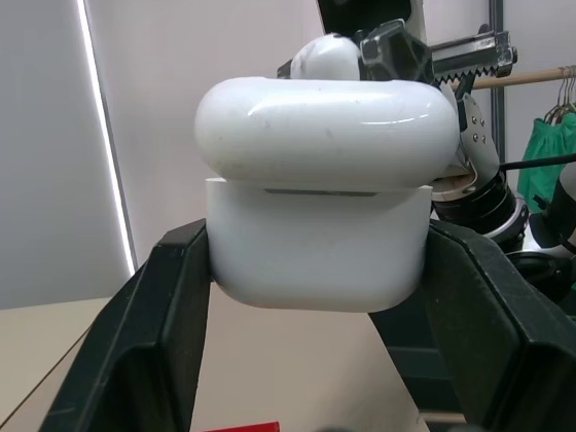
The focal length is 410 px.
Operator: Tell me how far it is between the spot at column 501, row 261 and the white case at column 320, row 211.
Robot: 35 millimetres
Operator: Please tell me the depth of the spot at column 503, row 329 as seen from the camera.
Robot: 63 millimetres
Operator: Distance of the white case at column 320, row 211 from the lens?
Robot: 85 millimetres
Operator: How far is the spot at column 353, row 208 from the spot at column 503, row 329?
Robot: 35 millimetres
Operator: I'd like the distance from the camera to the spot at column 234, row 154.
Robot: 73 millimetres
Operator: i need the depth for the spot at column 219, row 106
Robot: 73 millimetres
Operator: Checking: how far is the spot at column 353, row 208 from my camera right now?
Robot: 84 millimetres
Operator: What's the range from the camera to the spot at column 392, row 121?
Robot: 71 millimetres
